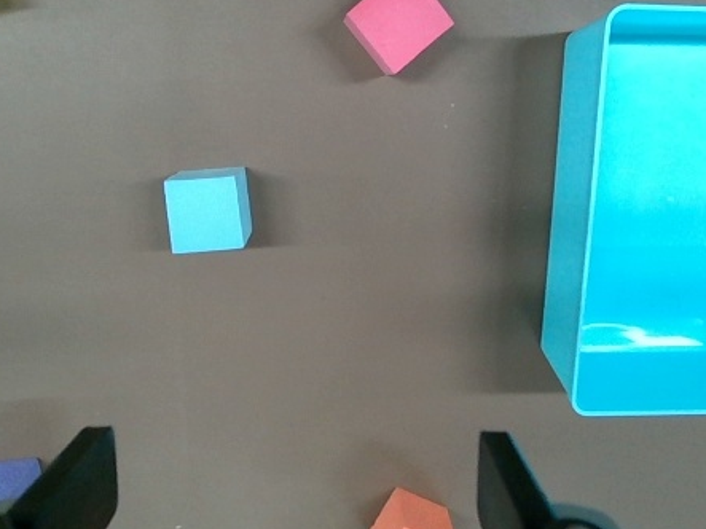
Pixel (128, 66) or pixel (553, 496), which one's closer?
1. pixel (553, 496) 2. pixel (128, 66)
2
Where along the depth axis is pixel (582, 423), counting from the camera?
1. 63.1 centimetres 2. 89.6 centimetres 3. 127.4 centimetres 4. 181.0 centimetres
1
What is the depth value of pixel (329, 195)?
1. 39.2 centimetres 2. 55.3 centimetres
2
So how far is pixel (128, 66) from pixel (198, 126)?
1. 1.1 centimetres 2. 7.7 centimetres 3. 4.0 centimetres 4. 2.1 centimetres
2
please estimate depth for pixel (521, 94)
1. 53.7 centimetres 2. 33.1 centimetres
1
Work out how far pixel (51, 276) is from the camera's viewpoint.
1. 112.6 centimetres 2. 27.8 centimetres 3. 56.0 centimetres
3
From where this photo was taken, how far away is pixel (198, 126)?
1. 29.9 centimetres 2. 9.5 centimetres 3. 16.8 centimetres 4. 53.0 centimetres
4
